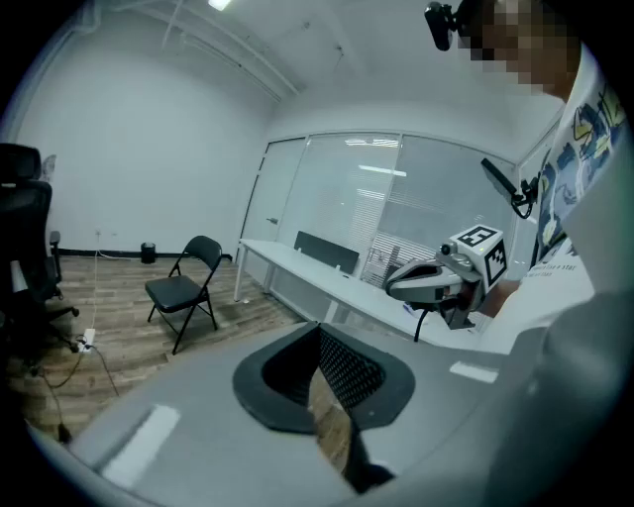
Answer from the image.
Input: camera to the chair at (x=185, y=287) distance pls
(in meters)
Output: Approximately 0.92 meters.
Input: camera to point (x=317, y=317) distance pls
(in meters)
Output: Approximately 1.67 meters.
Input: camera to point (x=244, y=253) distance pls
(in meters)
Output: Approximately 1.51 meters.
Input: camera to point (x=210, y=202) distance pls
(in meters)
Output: Approximately 2.09 meters.
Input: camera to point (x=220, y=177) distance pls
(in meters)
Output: Approximately 2.07 meters.
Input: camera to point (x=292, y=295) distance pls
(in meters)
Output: Approximately 1.87 meters.
